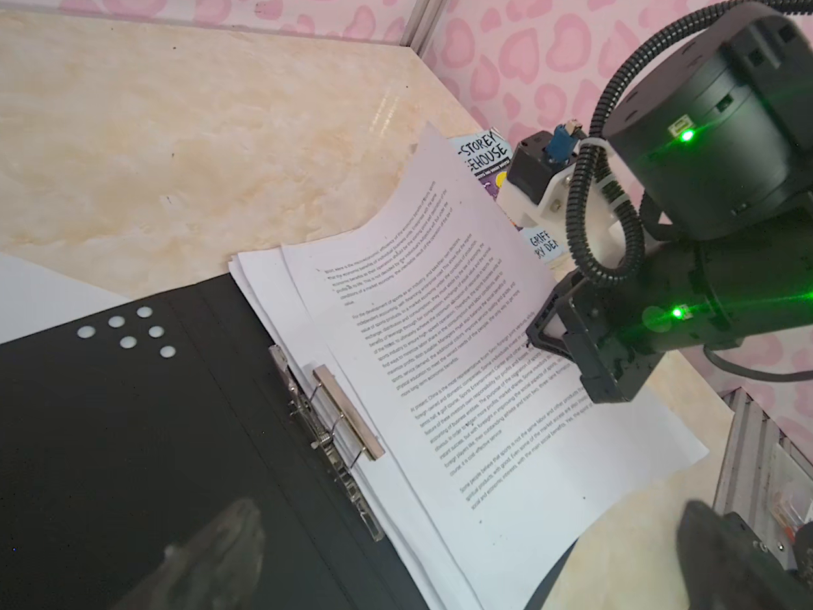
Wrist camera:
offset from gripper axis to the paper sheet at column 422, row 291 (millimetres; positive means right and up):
-34, -104
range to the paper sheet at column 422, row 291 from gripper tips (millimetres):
312
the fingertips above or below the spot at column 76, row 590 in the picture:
above
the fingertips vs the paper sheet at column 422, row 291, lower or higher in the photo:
lower
